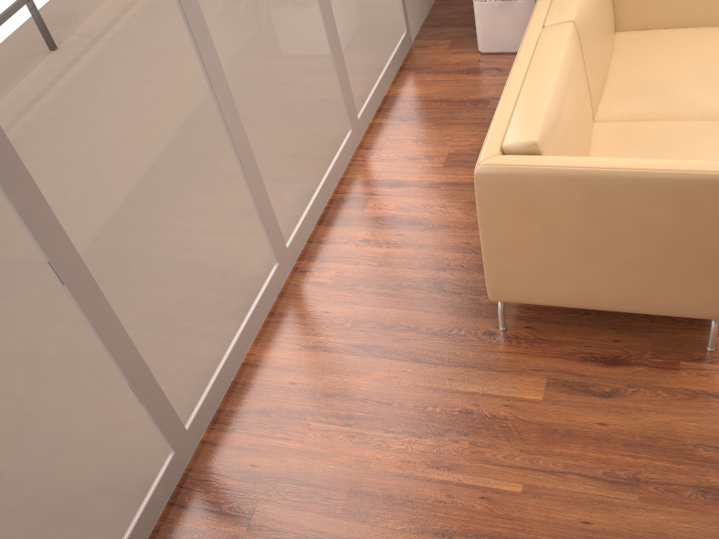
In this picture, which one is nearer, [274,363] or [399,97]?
[274,363]

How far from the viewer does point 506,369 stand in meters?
3.05

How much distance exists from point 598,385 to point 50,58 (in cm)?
208

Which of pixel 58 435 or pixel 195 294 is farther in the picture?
pixel 195 294

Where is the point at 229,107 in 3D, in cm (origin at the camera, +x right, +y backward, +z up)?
(-49, -315, 61)

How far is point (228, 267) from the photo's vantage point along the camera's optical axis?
3.22m

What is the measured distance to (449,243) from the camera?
144 inches

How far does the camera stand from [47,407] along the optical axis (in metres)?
2.33

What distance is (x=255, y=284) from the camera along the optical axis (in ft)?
11.3

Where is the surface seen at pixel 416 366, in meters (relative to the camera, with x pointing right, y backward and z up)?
(0.22, -3.16, -0.38)

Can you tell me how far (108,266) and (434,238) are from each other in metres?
1.62

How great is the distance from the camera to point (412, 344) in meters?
3.25

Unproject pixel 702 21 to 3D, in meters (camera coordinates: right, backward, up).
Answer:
(1.59, -3.80, 1.14)

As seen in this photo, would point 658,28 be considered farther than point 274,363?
Yes

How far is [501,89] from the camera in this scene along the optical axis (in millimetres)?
4514

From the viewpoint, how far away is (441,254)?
3.62 metres

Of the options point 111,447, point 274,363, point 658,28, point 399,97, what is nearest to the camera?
point 111,447

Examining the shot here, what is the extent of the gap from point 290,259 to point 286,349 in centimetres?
50

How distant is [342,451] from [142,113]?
1.35m

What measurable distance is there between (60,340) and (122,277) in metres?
0.33

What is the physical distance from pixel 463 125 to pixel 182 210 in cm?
193

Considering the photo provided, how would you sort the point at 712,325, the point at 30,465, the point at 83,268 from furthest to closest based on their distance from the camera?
the point at 712,325 > the point at 83,268 > the point at 30,465

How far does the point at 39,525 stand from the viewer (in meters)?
2.32
